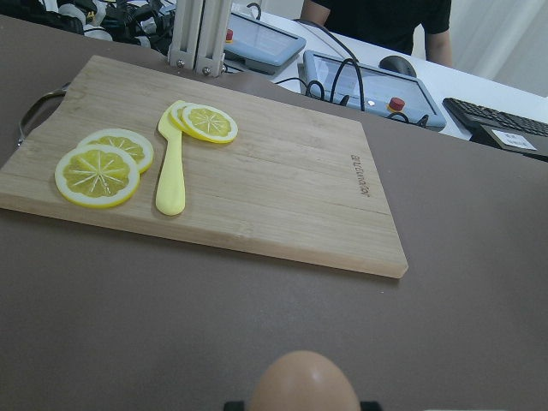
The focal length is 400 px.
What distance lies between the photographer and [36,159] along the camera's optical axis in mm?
309

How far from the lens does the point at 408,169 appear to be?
49.0cm

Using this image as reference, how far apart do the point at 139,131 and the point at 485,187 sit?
42.4cm

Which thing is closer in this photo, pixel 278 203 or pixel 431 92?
pixel 278 203

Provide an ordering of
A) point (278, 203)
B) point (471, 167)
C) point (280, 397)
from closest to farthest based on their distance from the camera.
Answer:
point (280, 397)
point (278, 203)
point (471, 167)

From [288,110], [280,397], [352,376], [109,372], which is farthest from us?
[288,110]

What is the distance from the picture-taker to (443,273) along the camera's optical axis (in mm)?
370

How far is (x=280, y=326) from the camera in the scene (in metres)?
0.28

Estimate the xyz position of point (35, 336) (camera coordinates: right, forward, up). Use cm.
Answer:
(-13.9, 23.1, -7.5)

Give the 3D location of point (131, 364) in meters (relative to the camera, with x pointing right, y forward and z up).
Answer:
(-0.084, 0.235, -0.092)

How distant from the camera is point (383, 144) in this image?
1.704 feet

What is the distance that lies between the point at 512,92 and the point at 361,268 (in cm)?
118.5

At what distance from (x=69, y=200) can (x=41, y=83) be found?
19.9cm

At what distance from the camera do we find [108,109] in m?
0.38

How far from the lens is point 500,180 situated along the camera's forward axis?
54.0cm

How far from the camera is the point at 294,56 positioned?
88.6cm

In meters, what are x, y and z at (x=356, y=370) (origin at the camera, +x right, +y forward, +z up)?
(0.056, 0.273, -0.111)

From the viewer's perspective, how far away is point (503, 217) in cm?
47.2

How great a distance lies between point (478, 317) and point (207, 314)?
9.13 inches

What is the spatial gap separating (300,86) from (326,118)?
12.73 inches

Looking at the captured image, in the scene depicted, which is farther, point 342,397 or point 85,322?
point 85,322

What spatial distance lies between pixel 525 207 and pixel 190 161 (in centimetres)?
42.2

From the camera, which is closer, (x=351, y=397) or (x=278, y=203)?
(x=351, y=397)
